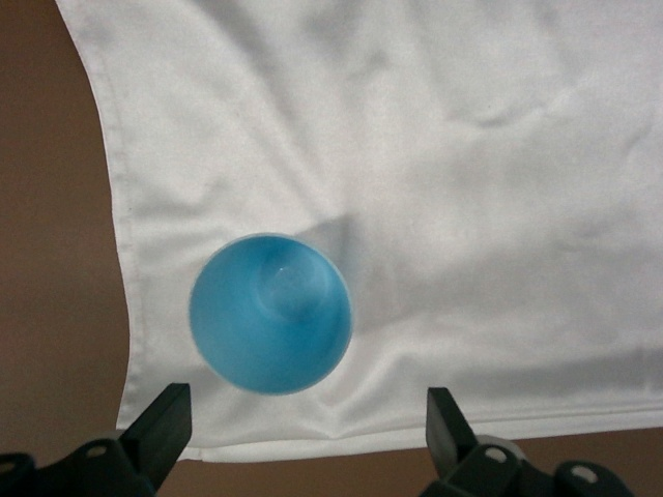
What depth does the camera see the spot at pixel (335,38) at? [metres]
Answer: around 0.249 m
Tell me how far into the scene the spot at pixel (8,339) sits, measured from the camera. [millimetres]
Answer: around 275 mm
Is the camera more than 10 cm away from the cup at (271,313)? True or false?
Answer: true
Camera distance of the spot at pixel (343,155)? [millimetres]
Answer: around 256 mm
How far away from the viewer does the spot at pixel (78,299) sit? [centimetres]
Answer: around 27.1 cm
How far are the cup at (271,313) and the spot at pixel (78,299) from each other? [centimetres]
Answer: around 13.4 cm
